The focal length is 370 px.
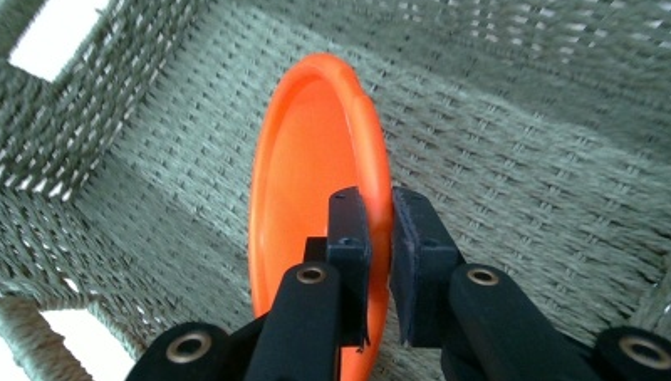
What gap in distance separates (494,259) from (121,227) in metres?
0.28

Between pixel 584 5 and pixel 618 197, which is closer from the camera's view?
pixel 584 5

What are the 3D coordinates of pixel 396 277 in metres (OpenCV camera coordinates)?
(0.015, 0.021, 0.088)

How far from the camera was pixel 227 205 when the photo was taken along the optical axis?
0.26m

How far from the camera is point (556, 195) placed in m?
0.20

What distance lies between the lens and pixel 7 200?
0.820ft

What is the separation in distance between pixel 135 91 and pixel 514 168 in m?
0.30

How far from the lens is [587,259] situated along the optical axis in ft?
0.61

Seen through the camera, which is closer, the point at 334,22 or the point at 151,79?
the point at 334,22

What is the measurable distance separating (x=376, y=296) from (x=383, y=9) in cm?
22.0

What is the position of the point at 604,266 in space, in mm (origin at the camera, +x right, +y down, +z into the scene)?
(138, 39, 184)

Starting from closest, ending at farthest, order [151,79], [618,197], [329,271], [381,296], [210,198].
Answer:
[329,271]
[381,296]
[618,197]
[210,198]
[151,79]

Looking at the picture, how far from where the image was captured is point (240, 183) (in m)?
0.27

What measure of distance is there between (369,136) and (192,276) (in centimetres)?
20.7

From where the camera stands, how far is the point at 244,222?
25.7 cm

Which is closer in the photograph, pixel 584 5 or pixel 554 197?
pixel 584 5

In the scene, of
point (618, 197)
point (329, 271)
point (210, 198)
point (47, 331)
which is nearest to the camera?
point (329, 271)

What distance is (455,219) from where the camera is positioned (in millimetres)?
212

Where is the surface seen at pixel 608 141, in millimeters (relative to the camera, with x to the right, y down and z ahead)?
(148, -26, 196)

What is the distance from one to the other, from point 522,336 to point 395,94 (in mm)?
208

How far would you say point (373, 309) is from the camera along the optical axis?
0.10 m

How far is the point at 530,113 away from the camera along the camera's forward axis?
21.2cm
